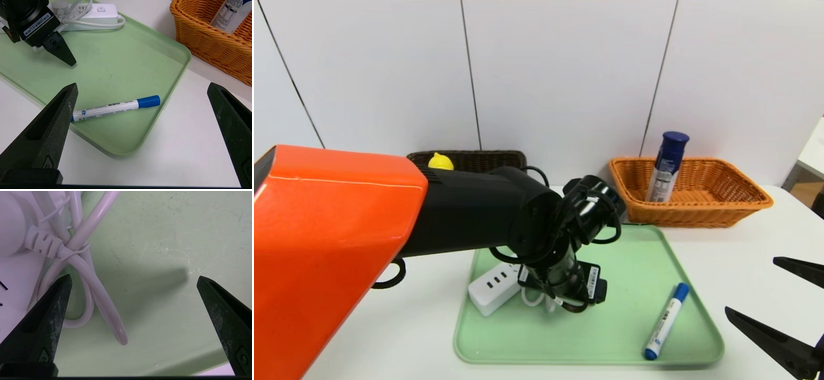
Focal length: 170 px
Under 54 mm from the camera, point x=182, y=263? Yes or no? No
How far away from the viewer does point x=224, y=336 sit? About 90 mm
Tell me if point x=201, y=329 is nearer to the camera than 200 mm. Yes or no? Yes
